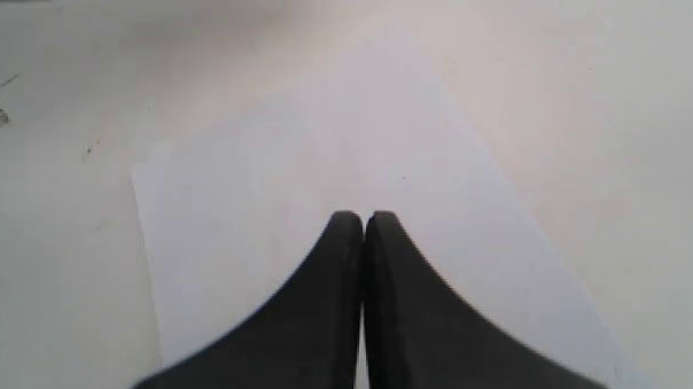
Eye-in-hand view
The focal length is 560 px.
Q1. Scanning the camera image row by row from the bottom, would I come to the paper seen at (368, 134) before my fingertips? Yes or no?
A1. no

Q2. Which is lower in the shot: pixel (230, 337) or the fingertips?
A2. pixel (230, 337)

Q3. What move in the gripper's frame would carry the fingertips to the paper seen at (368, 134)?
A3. 0.9 cm right; 5.9 cm down; 23.4 cm forward

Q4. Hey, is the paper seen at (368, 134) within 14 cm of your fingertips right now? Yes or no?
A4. no

